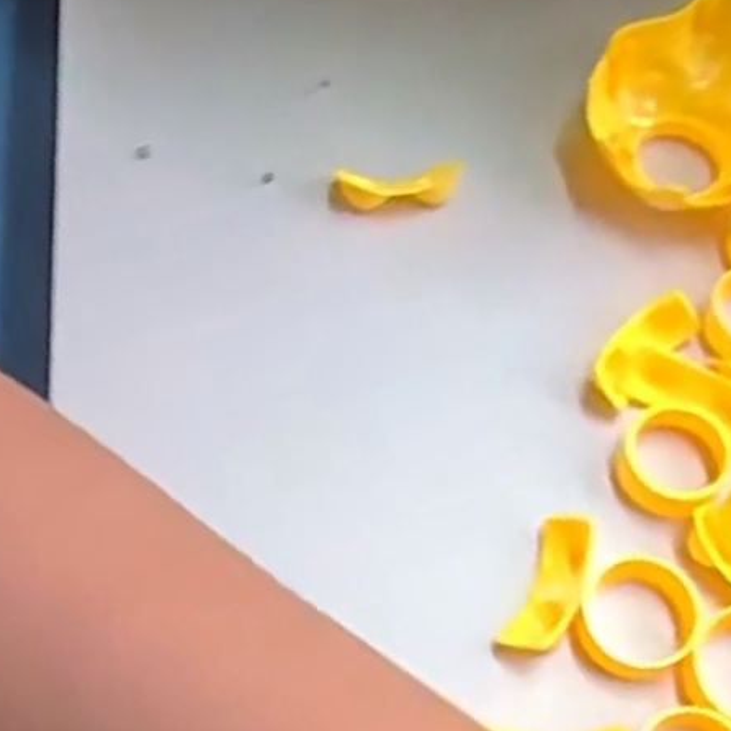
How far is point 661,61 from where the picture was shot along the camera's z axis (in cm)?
32.8

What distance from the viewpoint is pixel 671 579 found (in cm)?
26.4

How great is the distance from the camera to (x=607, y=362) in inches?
11.49

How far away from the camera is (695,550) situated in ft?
0.90

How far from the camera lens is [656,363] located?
0.29m

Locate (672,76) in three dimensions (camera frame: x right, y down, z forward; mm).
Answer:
(83, -77, 330)

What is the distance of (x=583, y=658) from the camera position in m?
0.26

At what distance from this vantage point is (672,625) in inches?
10.56

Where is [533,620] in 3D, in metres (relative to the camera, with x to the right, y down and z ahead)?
(0.037, 0.056, 0.259)

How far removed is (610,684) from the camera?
0.26m

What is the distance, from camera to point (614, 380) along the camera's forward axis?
0.959 feet
